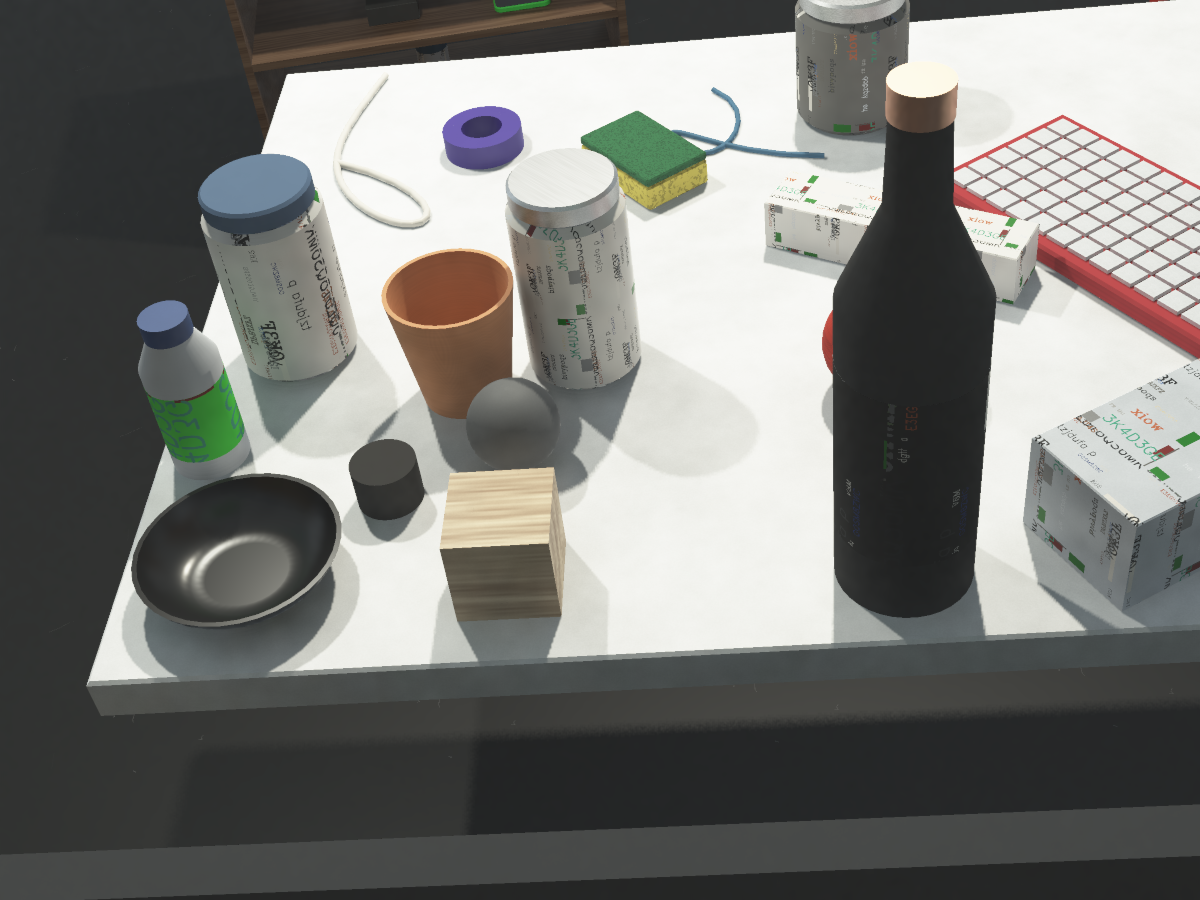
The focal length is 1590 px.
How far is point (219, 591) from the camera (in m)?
0.909
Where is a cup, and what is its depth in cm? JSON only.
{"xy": [458, 347], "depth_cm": 95.4}
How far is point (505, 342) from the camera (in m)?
0.978
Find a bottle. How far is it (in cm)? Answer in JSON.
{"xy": [911, 370], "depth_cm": 73.2}
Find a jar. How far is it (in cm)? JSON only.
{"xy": [278, 266], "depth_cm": 98.2}
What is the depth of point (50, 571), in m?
1.908
